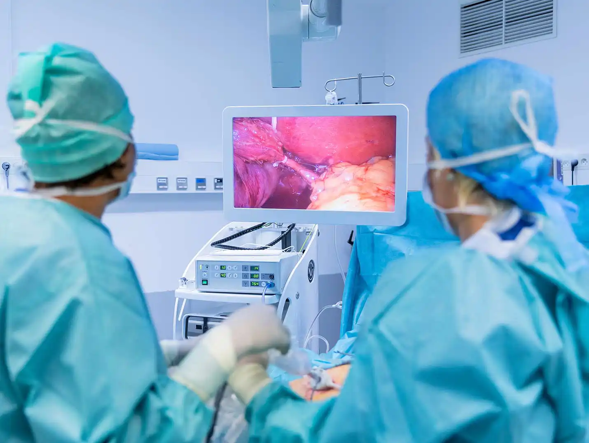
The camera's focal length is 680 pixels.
Can you estimate how long the medical monitor is? Around 0.55 metres.
Do you know how wide the green surgical cap at (67, 113) is? Around 0.21 metres.
Check whether the width of the blue surgical cap at (495, 127) is under 0.38 metres. Yes.
